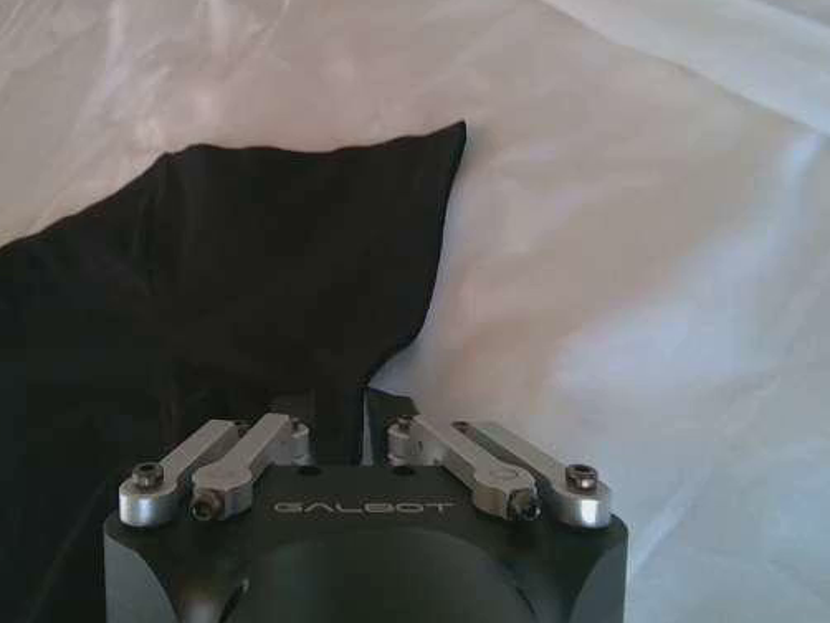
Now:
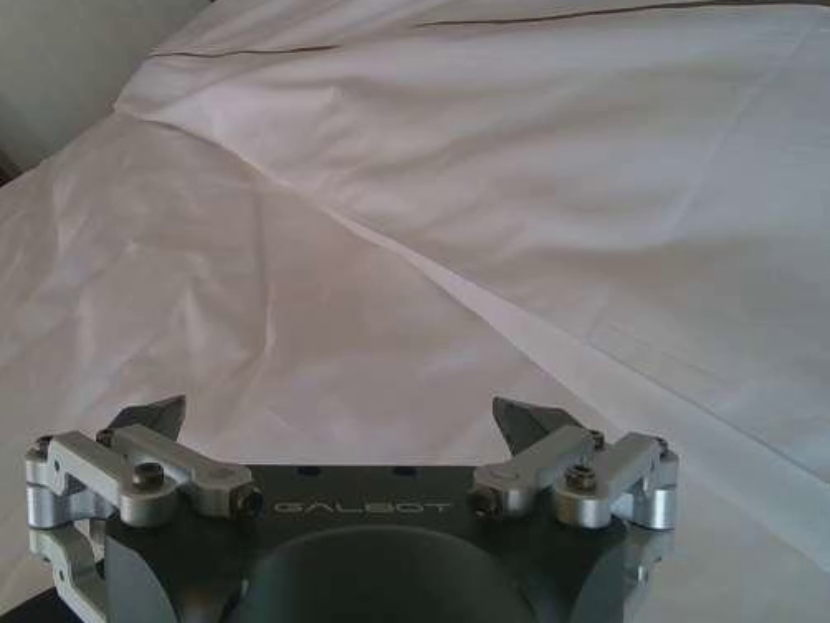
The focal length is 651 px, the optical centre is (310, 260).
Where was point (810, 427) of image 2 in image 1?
out of view
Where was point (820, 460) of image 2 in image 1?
out of view
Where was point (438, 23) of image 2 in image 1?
out of view
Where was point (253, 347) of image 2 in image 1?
[270, 20]
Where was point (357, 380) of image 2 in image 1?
[362, 29]
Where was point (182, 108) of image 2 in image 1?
out of view
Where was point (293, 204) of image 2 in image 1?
out of view
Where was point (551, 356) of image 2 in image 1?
out of view
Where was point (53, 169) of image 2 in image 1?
out of view
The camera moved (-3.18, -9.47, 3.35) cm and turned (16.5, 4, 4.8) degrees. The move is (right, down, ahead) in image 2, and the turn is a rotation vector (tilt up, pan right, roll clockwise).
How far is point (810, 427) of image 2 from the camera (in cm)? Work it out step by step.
In image 1: out of view, so can't triangulate
Depth by eye ≈ 20.0 cm
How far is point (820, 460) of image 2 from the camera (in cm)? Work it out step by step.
In image 1: out of view, so can't triangulate
Depth by eye ≈ 19.5 cm
